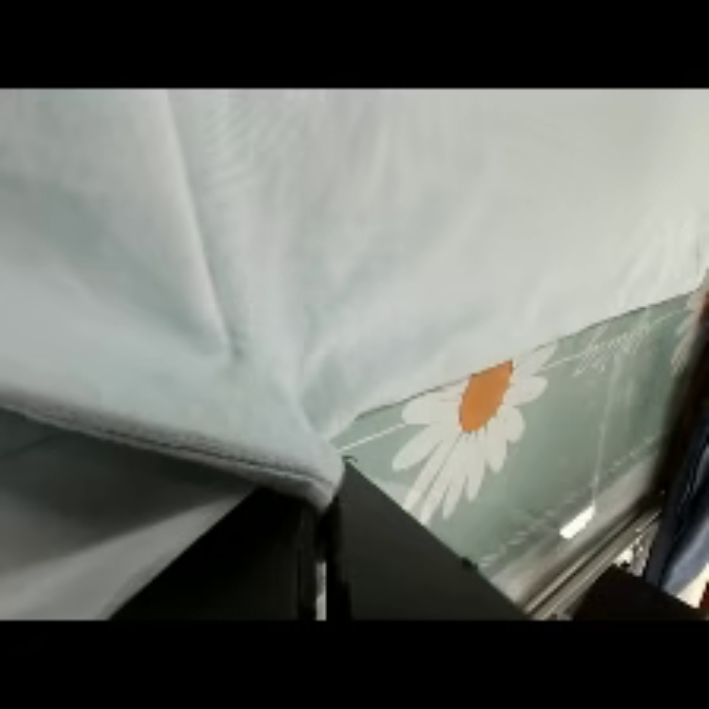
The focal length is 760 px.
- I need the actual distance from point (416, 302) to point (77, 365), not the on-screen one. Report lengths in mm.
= 126
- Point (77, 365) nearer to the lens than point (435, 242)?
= Yes
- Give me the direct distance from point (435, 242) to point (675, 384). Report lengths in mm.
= 404
